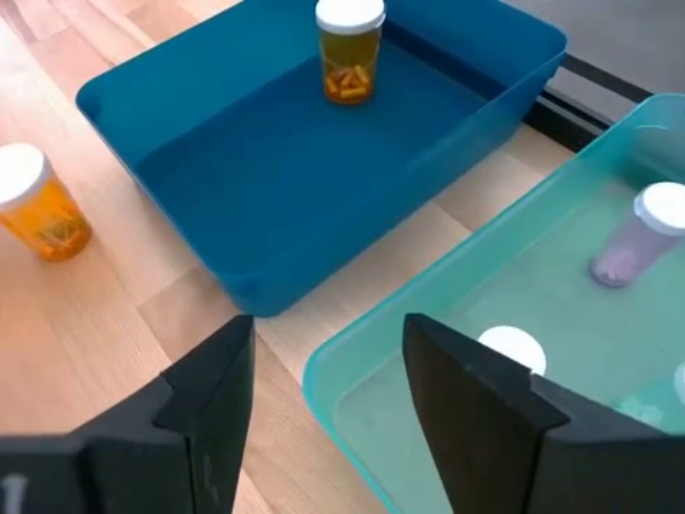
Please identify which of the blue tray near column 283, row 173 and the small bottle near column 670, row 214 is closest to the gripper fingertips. the small bottle
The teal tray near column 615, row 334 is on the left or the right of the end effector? right
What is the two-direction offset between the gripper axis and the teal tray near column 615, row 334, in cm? 16.2 centimeters to the right / 6.9 centimeters down
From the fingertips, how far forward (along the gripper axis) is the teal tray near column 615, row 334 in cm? 12.0 centimeters
